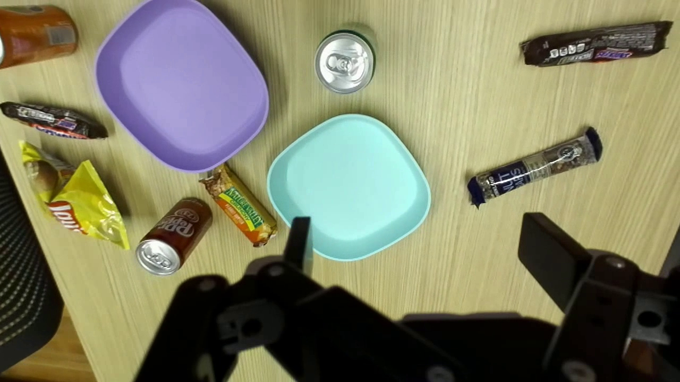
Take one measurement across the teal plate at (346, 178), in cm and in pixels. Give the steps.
Actual span ≈ 18.7 cm
Edges: (309, 131), (387, 247)
Span in pixels = sqrt((387 - 309)^2 + (247 - 131)^2) = 140 px
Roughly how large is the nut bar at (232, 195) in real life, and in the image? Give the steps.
Actual span ≈ 11.9 cm
Edges: (211, 171), (269, 238)
Span in pixels = sqrt((269 - 211)^2 + (238 - 171)^2) = 89 px
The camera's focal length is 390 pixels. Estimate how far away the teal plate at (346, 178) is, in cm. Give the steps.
Distance from the camera = focal length * actual span / span in pixels = 390 * 18.7 / 140 = 52.1 cm
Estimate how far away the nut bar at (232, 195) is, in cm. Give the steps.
Distance from the camera = focal length * actual span / span in pixels = 390 * 11.9 / 89 = 52.1 cm
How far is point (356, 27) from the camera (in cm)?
42.9
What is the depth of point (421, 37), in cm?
43.0
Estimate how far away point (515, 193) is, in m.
0.502
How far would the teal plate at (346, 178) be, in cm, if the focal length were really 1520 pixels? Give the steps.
Distance from the camera = focal length * actual span / span in pixels = 1520 * 18.7 / 140 = 203.0 cm
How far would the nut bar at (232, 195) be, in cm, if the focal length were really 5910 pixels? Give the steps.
Distance from the camera = focal length * actual span / span in pixels = 5910 * 11.9 / 89 = 790.2 cm
